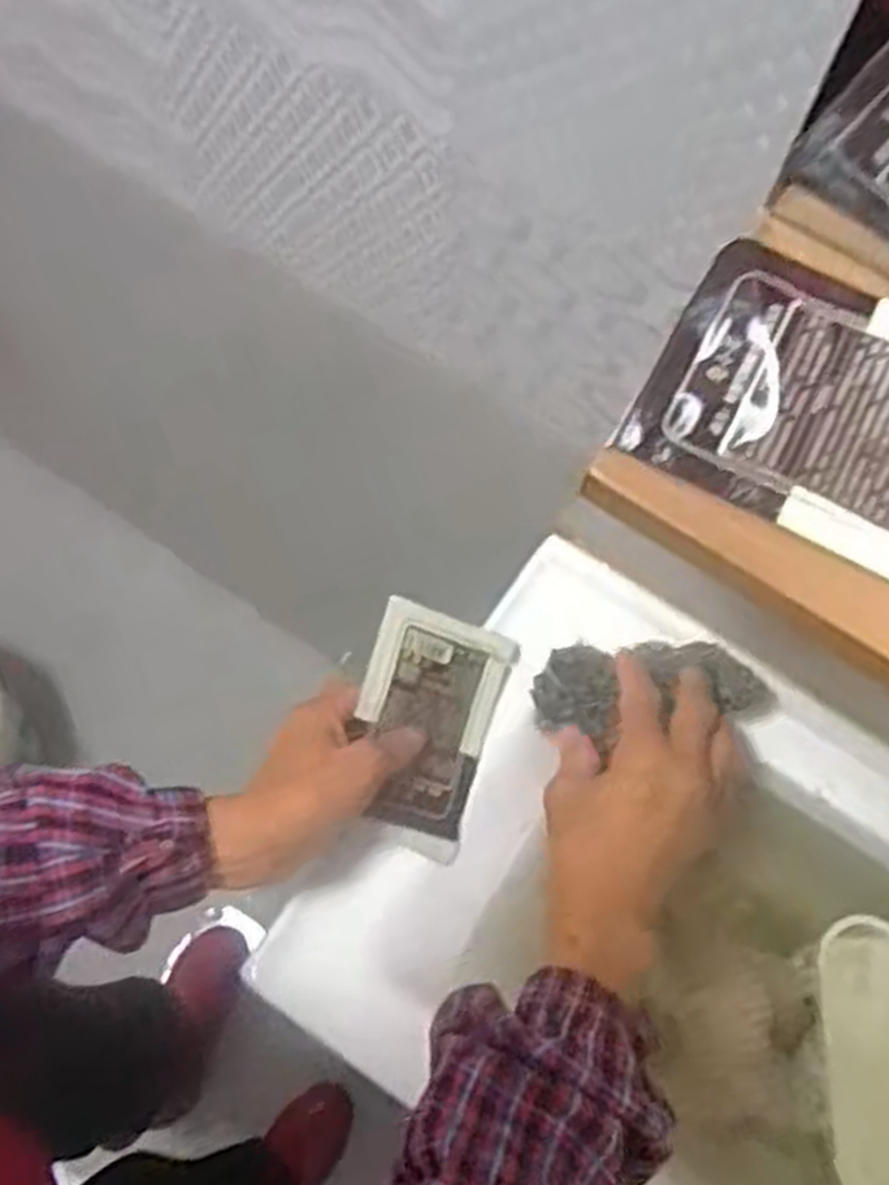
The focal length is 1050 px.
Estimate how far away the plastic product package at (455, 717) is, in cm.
57.6
